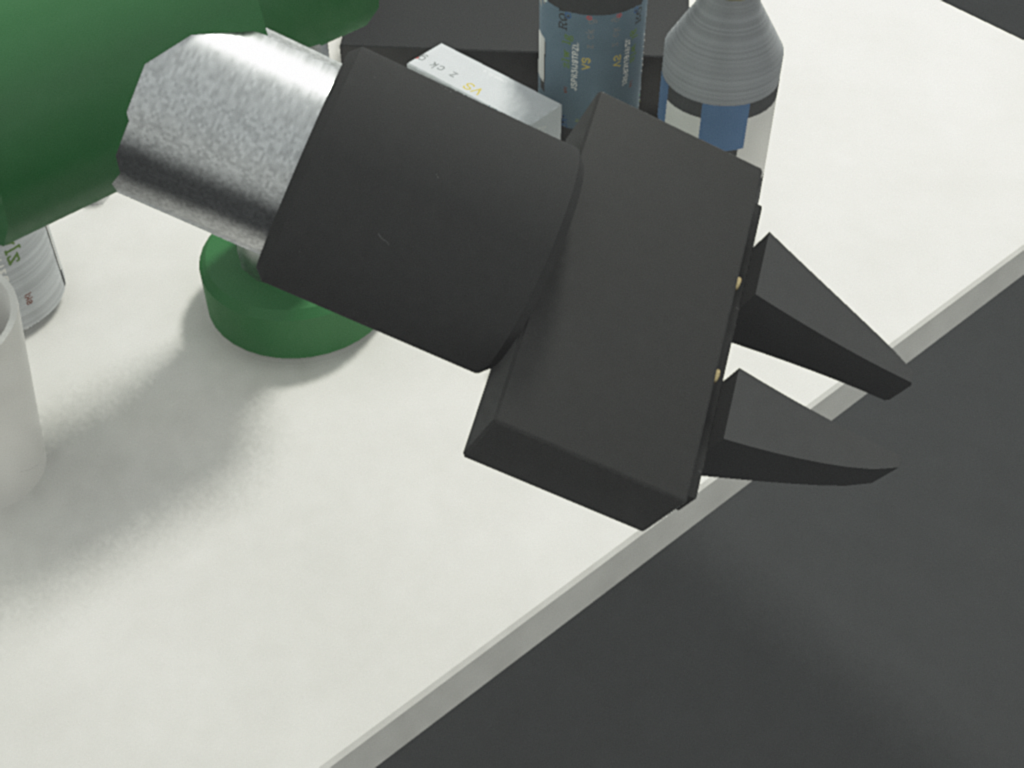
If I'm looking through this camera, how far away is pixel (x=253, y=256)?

68.1 cm

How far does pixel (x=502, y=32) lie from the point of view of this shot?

83.4 cm

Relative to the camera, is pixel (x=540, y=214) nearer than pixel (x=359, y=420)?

yes

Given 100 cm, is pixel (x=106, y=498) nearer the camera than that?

yes

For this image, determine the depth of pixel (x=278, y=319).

67.9 cm

